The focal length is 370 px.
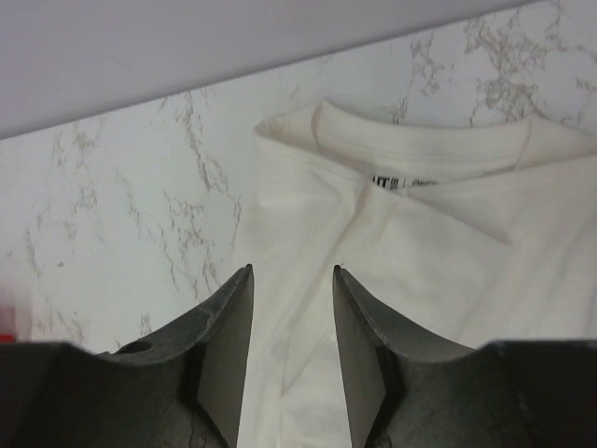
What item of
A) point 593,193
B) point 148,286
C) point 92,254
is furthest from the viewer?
point 92,254

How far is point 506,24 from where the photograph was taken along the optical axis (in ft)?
0.780

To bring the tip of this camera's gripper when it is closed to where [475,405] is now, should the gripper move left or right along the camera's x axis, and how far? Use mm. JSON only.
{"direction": "right", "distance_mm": 21}

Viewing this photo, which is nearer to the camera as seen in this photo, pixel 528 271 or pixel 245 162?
pixel 528 271

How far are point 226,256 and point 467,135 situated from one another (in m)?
0.212

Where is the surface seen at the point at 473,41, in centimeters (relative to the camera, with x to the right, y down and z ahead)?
(12.0, -12.5, 24.6)

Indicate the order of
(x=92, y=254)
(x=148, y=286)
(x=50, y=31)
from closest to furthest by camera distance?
(x=50, y=31) < (x=148, y=286) < (x=92, y=254)

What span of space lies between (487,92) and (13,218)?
0.560 m

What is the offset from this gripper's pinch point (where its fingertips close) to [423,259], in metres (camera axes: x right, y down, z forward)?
(0.089, 0.003, 0.101)

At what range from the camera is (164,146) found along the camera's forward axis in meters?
0.365

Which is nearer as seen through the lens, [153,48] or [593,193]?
[593,193]

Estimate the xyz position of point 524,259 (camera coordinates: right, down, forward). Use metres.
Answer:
(0.141, 0.022, 0.224)

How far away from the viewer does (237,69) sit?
0.327 m

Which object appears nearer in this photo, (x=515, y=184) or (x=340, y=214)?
(x=515, y=184)

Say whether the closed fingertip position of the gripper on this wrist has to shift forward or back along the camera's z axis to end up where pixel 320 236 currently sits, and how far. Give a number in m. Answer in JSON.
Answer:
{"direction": "forward", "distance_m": 0.135}

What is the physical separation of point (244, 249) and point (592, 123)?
0.834ft

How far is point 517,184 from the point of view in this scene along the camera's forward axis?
228 mm

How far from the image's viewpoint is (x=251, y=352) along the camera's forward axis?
0.302 meters

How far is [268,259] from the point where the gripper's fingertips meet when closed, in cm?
15.5

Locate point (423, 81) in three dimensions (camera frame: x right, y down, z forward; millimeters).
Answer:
(91, -102, 259)

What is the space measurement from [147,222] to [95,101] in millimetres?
154

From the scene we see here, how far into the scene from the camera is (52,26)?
0.882 feet

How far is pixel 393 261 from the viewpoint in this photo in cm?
25.8

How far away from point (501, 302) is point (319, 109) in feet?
0.624

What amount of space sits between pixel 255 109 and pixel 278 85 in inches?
1.14

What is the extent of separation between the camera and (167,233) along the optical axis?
0.354 m

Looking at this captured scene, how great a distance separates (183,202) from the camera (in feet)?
1.142
